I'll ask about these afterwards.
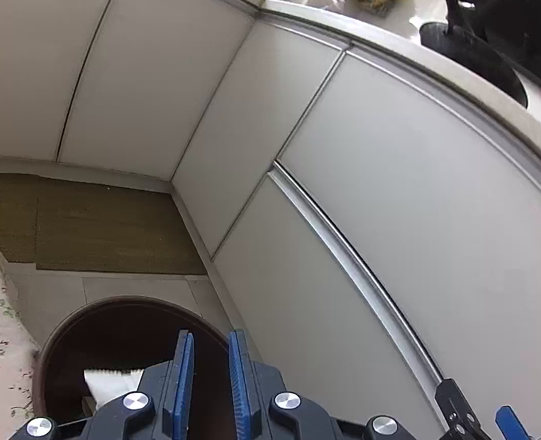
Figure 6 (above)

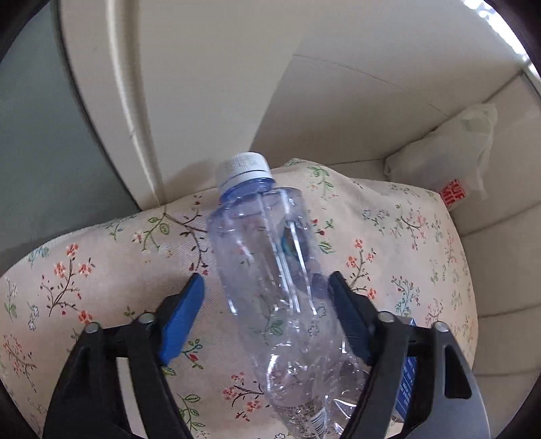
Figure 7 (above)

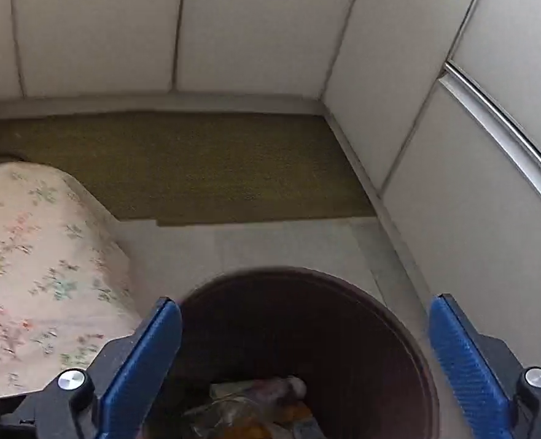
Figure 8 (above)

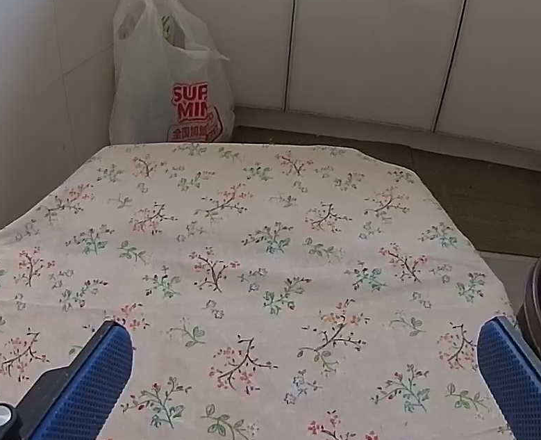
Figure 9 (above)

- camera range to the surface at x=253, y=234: 473 mm
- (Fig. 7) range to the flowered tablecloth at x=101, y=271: 103 mm
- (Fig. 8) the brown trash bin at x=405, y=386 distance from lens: 320 mm
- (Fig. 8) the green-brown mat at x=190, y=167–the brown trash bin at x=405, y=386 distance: 676 mm
